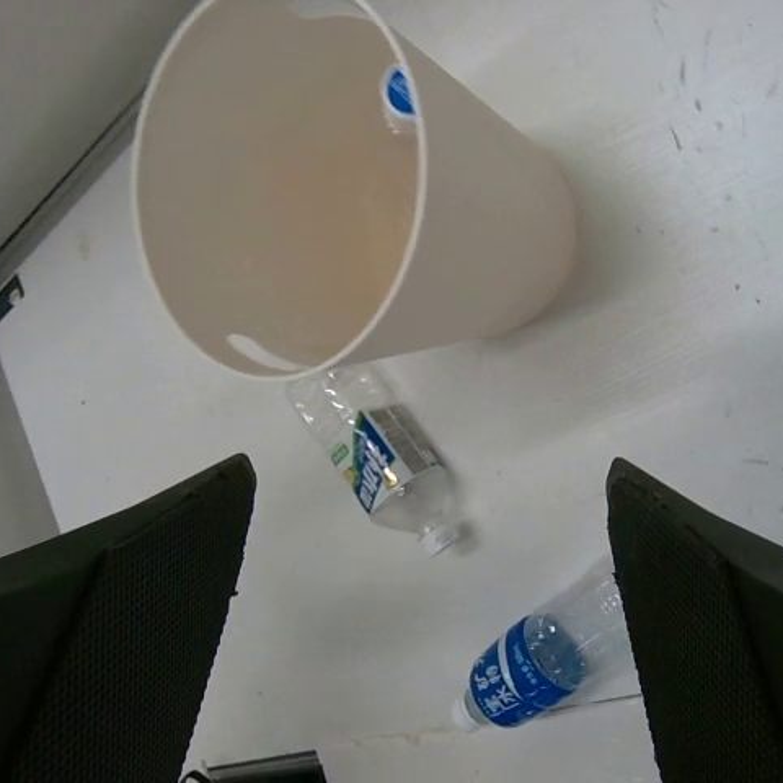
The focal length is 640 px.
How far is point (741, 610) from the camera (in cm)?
7.8
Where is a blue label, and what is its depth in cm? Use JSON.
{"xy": [511, 689], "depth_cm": 48.4}
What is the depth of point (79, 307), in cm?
80.8
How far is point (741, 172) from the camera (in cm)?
42.6
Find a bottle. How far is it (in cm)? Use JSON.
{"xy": [573, 643], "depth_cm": 52.0}
